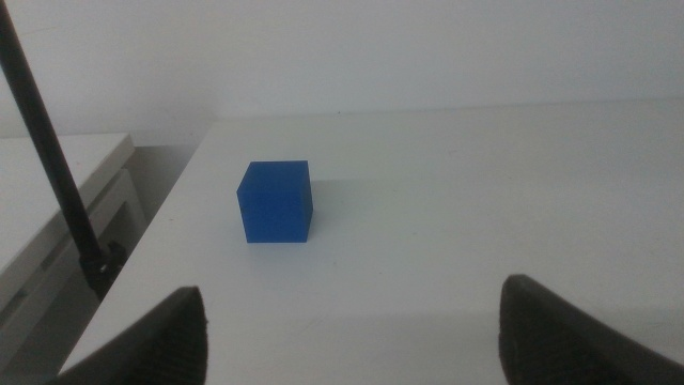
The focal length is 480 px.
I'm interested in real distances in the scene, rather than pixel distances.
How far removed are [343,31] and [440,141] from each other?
0.177 metres

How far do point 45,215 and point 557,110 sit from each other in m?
0.579

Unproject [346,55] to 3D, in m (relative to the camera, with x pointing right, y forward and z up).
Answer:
(0.006, 0.594, 0.169)

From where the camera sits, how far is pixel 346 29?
0.578 m

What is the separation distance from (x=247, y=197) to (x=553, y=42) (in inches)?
16.91

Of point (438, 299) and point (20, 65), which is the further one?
point (20, 65)

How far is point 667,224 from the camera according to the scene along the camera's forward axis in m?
0.383

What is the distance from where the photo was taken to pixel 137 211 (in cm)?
66.9

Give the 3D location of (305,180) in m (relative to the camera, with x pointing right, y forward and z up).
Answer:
(-0.029, 0.385, 0.010)

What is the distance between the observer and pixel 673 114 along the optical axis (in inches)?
22.40

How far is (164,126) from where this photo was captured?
65.2 cm

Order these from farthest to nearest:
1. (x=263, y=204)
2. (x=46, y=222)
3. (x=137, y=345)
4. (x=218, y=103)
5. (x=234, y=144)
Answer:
1. (x=218, y=103)
2. (x=234, y=144)
3. (x=46, y=222)
4. (x=263, y=204)
5. (x=137, y=345)

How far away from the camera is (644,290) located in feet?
1.063

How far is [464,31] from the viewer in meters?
0.576

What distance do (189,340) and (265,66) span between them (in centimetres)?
53.7

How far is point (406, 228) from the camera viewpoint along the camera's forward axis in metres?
0.402

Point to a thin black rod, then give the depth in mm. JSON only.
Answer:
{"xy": [48, 150], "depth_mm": 411}
